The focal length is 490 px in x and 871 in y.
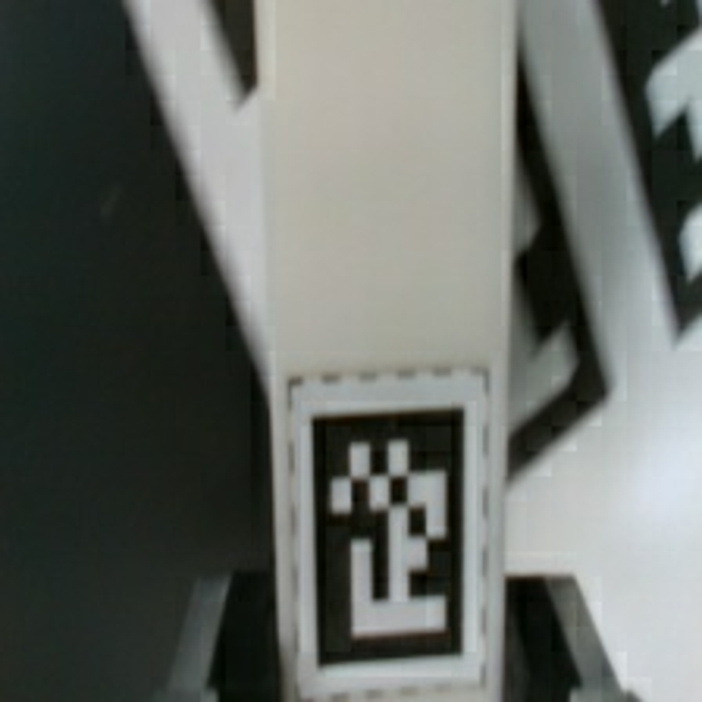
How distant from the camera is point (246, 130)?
0.088 m

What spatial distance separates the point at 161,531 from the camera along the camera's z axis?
95 millimetres

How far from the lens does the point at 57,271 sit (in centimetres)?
8.9

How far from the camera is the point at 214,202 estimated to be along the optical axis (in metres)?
0.089

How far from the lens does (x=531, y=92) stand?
8.9 cm

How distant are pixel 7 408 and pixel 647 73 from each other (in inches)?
4.79

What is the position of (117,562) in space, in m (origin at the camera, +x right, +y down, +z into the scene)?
(-0.046, 0.024, 0.096)

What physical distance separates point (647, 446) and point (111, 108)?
10.7 centimetres

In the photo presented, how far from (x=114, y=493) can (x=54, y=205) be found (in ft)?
0.102

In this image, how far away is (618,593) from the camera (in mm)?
102

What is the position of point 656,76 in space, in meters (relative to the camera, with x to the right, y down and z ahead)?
(0.055, -0.027, 0.090)

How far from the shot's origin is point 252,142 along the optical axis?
8.8 centimetres

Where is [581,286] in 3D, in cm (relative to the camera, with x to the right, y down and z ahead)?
(4.3, -0.6, 9.4)

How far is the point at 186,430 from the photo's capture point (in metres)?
0.093

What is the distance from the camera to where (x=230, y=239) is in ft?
0.294

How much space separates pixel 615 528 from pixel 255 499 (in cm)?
7.2
